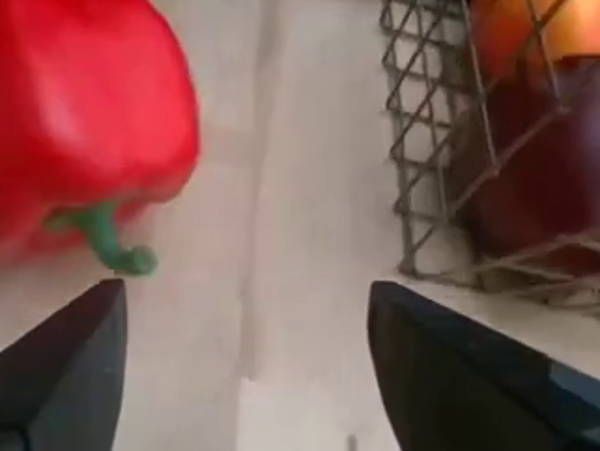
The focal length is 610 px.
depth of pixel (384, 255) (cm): 24
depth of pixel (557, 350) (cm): 25
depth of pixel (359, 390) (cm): 20
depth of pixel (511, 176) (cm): 22
